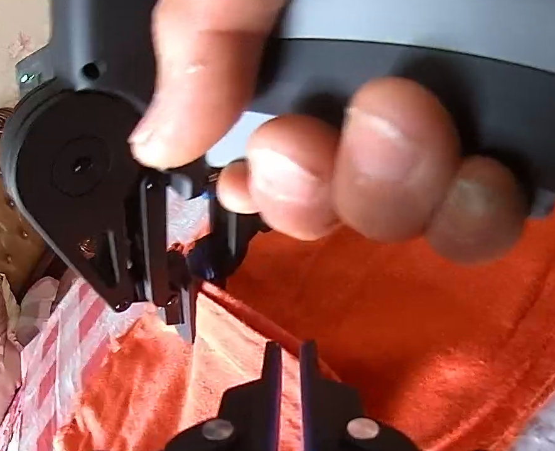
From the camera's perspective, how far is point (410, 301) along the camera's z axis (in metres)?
0.15

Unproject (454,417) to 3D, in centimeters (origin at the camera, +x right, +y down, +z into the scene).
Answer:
(5.7, 6.1, 10.3)

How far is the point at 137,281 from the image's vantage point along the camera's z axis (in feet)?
0.51

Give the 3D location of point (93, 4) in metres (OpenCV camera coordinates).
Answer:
(-0.042, -0.051, 0.071)

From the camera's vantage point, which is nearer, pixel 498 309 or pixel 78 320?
pixel 498 309

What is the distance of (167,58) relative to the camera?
0.219 feet

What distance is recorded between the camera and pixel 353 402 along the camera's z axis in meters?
0.09

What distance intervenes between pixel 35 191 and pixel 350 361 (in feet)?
0.43

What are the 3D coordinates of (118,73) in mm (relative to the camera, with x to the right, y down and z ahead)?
(-40, -38, 86)

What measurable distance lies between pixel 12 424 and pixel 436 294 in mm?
1245

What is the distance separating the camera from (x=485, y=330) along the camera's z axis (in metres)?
0.12

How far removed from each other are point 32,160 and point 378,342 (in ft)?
0.45

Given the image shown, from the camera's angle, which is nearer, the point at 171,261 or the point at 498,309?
the point at 498,309

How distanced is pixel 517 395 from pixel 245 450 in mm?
85

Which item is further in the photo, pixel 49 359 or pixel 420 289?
pixel 49 359

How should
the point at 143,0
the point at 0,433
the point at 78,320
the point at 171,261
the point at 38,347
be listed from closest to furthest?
the point at 143,0 → the point at 171,261 → the point at 78,320 → the point at 38,347 → the point at 0,433

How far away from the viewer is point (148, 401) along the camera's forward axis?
0.682ft

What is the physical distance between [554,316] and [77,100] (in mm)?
162

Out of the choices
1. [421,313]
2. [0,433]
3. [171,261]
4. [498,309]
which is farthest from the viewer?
[0,433]

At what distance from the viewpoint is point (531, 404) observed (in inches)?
3.55

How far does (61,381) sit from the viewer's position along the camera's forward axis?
14.05 inches

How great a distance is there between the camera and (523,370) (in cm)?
9.9

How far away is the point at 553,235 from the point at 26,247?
1713mm
